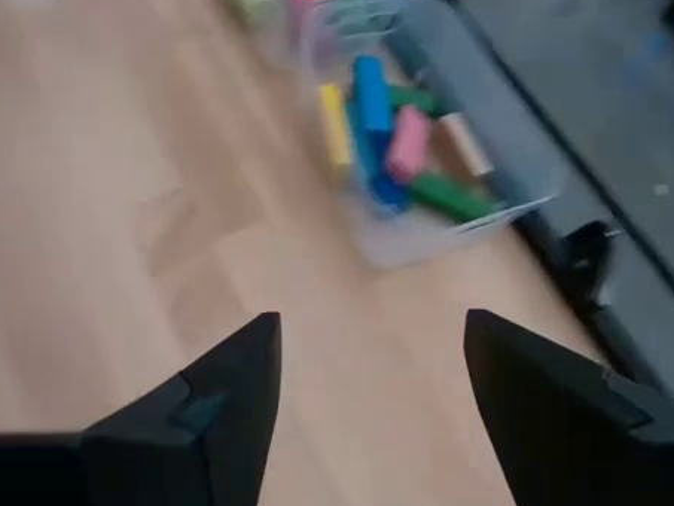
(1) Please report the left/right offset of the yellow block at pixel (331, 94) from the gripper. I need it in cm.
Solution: Left: 0.9 centimeters.
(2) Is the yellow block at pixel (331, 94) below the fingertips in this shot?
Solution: No.
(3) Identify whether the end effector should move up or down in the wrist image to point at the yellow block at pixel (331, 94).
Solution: Up.
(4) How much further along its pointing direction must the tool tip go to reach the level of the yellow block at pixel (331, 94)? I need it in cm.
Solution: 32.7 centimeters.
